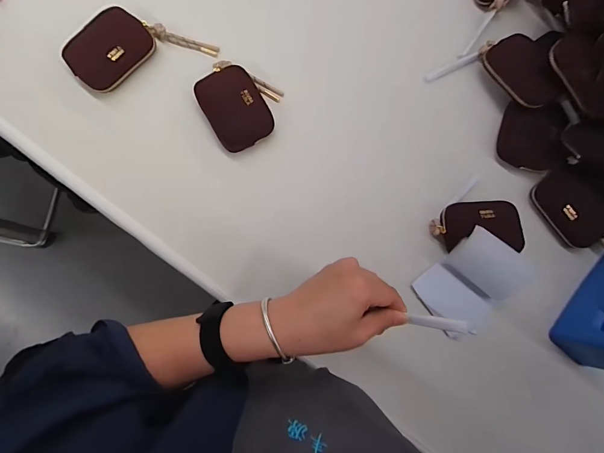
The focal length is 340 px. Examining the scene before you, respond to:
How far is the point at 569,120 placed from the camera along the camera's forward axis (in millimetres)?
504

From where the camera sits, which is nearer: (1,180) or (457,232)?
(457,232)

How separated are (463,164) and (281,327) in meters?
0.381

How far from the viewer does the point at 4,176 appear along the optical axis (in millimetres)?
1299

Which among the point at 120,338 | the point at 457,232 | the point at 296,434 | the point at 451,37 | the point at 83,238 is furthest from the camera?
the point at 83,238

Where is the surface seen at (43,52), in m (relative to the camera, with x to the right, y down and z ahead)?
(-0.377, -0.253, 0.487)

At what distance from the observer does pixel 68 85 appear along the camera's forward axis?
1.586 ft

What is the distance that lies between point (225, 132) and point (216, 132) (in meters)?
0.013

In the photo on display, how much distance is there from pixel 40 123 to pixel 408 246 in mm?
563

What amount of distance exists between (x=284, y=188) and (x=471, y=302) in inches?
12.49

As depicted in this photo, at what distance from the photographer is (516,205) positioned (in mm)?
507

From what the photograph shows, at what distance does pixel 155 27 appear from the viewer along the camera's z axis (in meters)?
0.488

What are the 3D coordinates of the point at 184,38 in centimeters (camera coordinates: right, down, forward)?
(-17.5, -27.9, 49.8)

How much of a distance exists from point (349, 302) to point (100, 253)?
4.141ft

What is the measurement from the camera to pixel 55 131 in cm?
47.8

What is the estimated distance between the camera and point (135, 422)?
0.246 m

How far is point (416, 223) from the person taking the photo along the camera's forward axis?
0.504 metres

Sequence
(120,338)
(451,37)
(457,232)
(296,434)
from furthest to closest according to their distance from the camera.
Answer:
(451,37)
(457,232)
(120,338)
(296,434)

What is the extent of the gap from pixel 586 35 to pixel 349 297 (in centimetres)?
53.3

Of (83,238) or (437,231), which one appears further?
(83,238)

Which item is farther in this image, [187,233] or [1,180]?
[1,180]

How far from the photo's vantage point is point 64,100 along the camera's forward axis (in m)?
0.484

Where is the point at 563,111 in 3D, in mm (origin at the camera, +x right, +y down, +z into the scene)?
(397, -174, 508)
